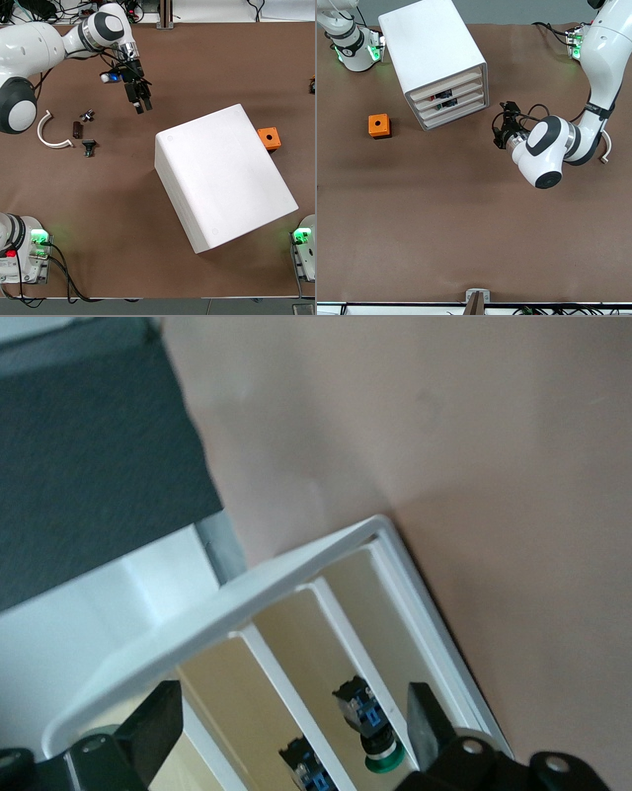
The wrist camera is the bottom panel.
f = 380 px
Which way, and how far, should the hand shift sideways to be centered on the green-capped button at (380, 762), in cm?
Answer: Right: 6.5 cm
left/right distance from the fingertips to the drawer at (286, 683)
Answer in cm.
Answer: Left: 1.4 cm
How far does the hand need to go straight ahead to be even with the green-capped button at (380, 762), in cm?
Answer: 16.2 cm
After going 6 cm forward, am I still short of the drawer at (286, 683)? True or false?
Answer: True
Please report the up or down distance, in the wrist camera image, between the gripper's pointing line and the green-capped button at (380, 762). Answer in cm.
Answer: Down: 13.4 cm
